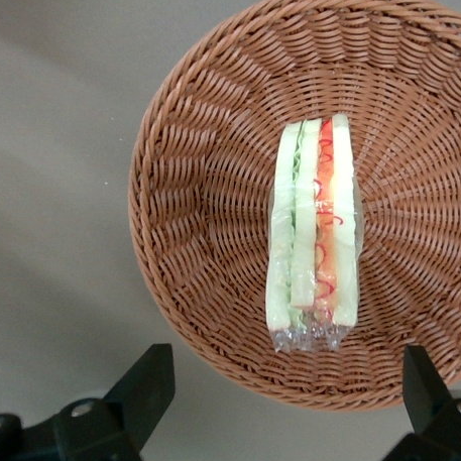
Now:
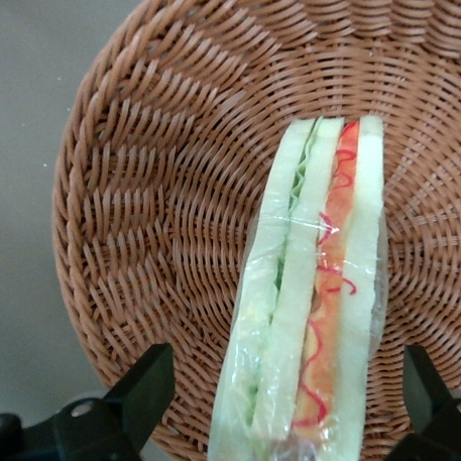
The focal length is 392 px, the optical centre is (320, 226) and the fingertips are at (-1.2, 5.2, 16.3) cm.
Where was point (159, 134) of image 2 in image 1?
[194, 147]
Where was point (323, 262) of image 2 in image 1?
[320, 209]
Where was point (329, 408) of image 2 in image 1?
[335, 286]
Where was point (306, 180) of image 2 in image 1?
[301, 161]
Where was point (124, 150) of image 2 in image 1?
[172, 160]
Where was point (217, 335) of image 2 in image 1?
[249, 291]
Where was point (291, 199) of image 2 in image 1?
[293, 174]
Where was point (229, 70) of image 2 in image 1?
[237, 96]
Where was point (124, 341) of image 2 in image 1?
[186, 298]
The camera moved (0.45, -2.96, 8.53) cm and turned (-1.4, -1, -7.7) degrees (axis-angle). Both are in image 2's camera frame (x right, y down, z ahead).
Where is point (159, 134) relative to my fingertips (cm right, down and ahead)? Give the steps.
In image 1: (194, 147)
Lens distortion: small
Without the rotation = (194, 147) rotated by (1.4, 1, 7.7) degrees = (213, 122)
Parallax in x = 213 - 159 = 54 px
Pixels from centre = 213 - 320 = -107 px
Depth = (focal length * move right - pixels from centre * move ahead) / parallax = (392 * 0.45 - (-107) * 8.53) / 54 = (176.4 - (-912.71)) / 54 = 1089.11 / 54 = 20.2 cm
Right of the camera = (x - centre x) * depth / focal length = (159 - 320) * 20.2 / 392 = -8.3 cm
Down from the camera = (y - centre y) * depth / focal length = (134 - 226) * 20.2 / 392 = -4.7 cm
Offset = (right, down, depth) - fingertips = (-8.3, -4.7, 20.2) - (-1.2, 5.2, 16.3) = (-7.1, -9.9, 3.9) cm
Would closing now pinch that exact spot? no
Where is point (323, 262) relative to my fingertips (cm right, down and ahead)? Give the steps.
In image 1: (320, 209)
Lens distortion: small
Without the rotation = (320, 209) rotated by (1.4, 1, 7.7) degrees = (330, 200)
Parallax in y = 200 - 262 = -62 px
Pixels from centre = 200 - 226 = -26 px
Depth = (focal length * move down - pixels from centre * move ahead) / parallax = (392 * (-2.96) - (-26) * 8.53) / (-62) = (-1160.32 - (-221.78)) / (-62) = -938.54 / (-62) = 15.1 cm
Right of the camera = (x - centre x) * depth / focal length = (323 - 320) * 15.1 / 392 = 0.1 cm
Down from the camera = (y - centre y) * depth / focal length = (262 - 226) * 15.1 / 392 = 1.4 cm
Offset = (right, down, depth) - fingertips = (0.1, 1.4, 15.1) - (-1.2, 5.2, 16.3) = (1.3, -3.8, -1.2) cm
Would closing now pinch that exact spot? no
